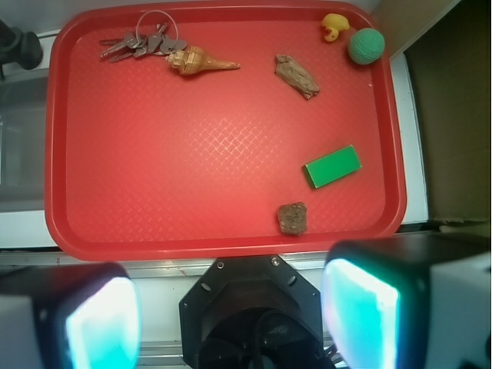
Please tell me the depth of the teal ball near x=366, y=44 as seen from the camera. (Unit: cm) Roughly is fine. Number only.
27
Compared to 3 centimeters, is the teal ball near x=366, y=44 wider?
Yes
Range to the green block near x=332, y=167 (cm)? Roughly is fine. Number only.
28
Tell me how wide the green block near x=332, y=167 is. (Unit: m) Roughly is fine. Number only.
0.03
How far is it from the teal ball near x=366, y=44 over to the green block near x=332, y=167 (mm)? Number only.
146
